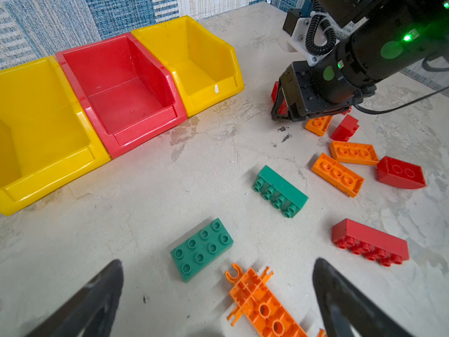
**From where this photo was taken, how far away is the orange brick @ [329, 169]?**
Roughly 289 millimeters.

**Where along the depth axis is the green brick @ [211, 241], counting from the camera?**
Roughly 220 millimeters.

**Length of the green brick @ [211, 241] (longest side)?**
Roughly 62 millimeters.

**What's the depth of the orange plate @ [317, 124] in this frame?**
Roughly 340 millimeters.

